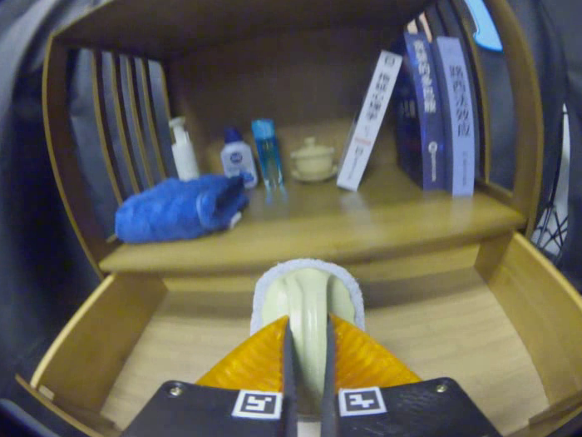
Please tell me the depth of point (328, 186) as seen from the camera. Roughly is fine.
447 mm

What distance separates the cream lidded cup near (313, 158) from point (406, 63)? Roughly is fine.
236 mm

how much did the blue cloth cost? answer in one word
unknown

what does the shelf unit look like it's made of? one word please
wood

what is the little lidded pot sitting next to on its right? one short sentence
it's next to a leaning white book.

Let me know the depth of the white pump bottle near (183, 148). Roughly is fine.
470 mm

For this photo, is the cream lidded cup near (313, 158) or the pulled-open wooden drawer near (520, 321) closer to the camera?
The pulled-open wooden drawer

